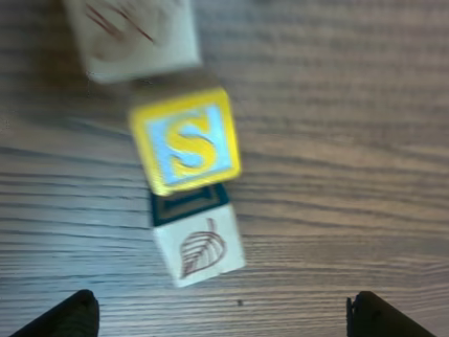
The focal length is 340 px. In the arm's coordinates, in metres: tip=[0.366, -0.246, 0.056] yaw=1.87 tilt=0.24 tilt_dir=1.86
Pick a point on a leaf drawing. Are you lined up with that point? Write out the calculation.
Leaf drawing: at (202, 247)
Going straight down, the gripper lands at: (195, 238)
Error right in the image ≈ 0.002 m
Error up in the image ≈ -0.005 m
Image right, in the arm's axes = (cos(yaw), sin(yaw)) = (cos(1.87), sin(1.87)) = (-0.295, 0.956)
Image up, in the arm's axes = (-sin(yaw), cos(yaw)) = (-0.956, -0.295)
Move = error right × image right + error up × image up = 0.002 × (-0.295, 0.956) + (-0.005) × (-0.956, -0.295) = (0.004, 0.003) m
New position = tip + move = (0.366, -0.246) + (0.004, 0.003) = (0.370, -0.243) m
Distance to move = √(0.004² + 0.003²) = 0.005 m
Lined up (within 0.02 m)? 0.005 < 0.02, so yes
